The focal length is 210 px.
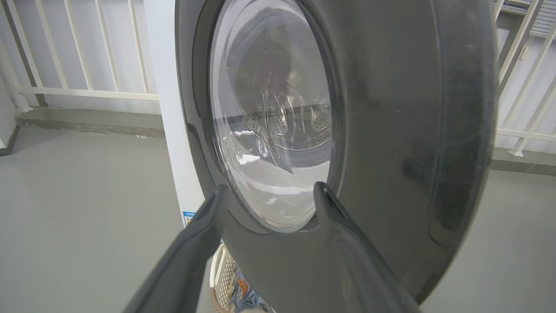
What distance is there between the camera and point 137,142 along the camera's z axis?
121.8 cm

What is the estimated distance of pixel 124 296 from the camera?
19.73 inches

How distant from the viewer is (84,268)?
55.5 cm

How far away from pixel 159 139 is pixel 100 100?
540 mm

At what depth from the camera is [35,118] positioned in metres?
1.250

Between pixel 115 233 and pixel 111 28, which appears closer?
pixel 115 233

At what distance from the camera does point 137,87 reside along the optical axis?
4.173 feet

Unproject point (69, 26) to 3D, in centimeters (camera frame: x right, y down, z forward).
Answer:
(-109.6, -67.2, 108.8)

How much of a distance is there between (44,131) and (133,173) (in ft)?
2.767

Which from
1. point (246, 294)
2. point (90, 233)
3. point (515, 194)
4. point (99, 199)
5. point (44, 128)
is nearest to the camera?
point (246, 294)

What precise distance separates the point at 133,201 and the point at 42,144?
0.823 metres

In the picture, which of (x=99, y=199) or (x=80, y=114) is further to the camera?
(x=80, y=114)

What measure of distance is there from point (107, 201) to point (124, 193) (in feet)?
0.197

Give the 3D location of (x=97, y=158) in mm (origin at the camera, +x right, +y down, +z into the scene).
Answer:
(-870, 28, 1032)

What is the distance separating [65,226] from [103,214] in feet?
0.344

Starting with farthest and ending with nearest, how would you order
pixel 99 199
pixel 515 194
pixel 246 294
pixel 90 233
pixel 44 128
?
pixel 44 128
pixel 515 194
pixel 99 199
pixel 90 233
pixel 246 294

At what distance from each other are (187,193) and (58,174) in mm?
790

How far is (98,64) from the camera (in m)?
1.197

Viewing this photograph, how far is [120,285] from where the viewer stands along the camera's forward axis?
52.6cm

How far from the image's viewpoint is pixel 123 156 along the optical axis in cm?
106.9

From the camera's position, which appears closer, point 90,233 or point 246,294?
point 246,294

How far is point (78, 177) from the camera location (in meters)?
0.892

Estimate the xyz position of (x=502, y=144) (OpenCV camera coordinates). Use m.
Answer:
(1.497, -0.049, 1.355)
